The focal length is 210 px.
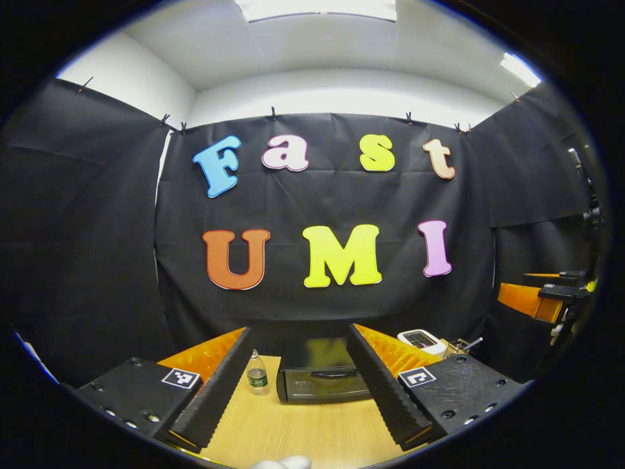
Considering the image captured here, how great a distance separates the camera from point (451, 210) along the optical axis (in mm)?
848

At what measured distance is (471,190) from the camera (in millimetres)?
826

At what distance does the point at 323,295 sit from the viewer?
82.5 cm

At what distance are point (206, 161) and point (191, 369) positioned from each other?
1.034 m

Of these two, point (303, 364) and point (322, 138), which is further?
point (322, 138)

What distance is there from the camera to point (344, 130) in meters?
0.899

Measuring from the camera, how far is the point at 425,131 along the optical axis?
0.913m

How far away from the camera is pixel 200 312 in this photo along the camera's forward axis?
790mm

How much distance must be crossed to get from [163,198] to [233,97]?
0.909m

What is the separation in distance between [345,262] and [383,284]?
8.00 inches

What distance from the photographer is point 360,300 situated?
2.703 feet

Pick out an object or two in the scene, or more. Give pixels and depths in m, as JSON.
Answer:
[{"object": "shut oven", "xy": [323, 378], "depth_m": 0.376}]

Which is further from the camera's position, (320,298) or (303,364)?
(320,298)

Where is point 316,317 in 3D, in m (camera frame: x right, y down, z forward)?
(0.021, 0.393, 0.806)

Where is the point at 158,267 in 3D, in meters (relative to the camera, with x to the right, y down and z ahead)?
(-0.716, 0.170, 0.765)

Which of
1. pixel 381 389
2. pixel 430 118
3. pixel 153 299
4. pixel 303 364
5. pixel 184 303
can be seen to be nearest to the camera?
pixel 381 389

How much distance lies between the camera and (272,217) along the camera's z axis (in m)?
0.855

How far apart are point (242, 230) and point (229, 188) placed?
23.0 cm
